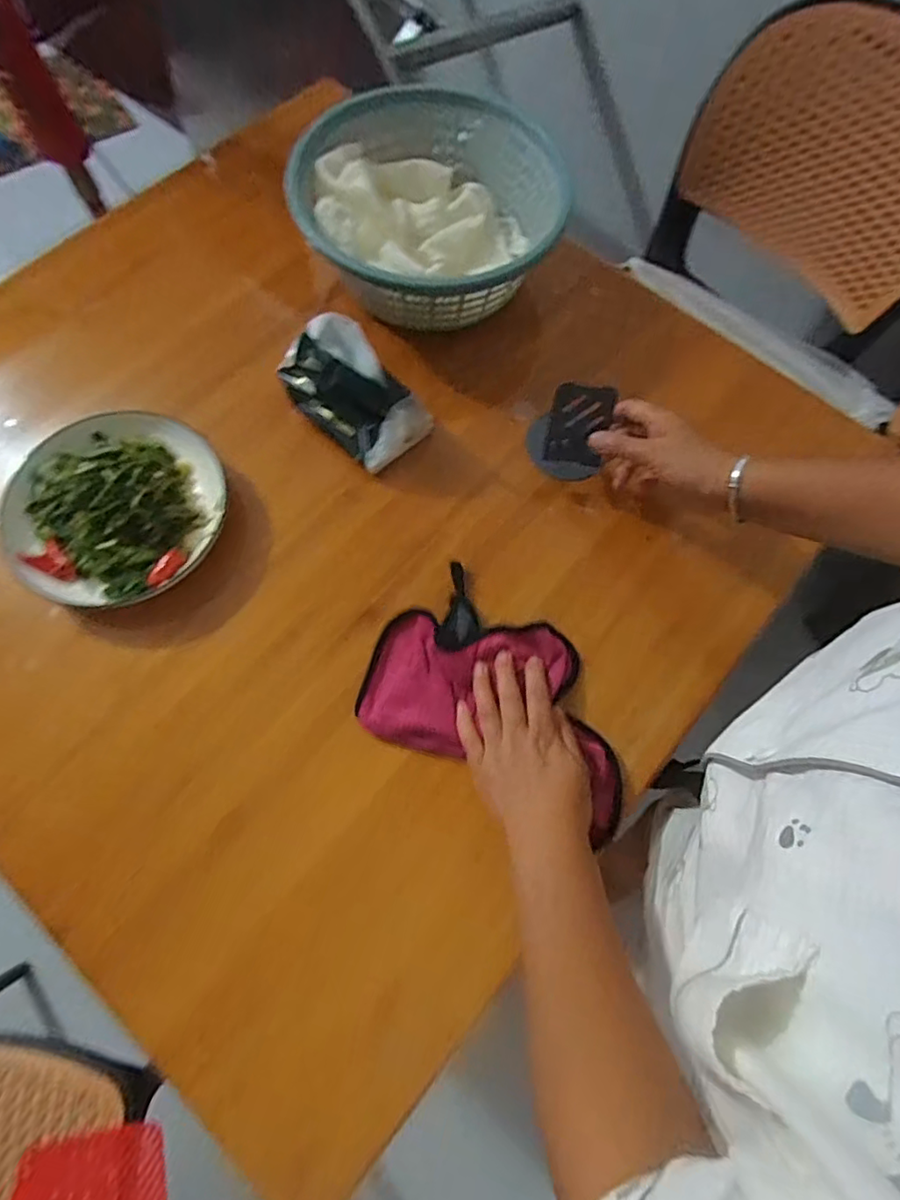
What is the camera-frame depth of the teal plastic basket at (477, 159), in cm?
66.9
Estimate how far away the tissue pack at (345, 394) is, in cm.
59.2
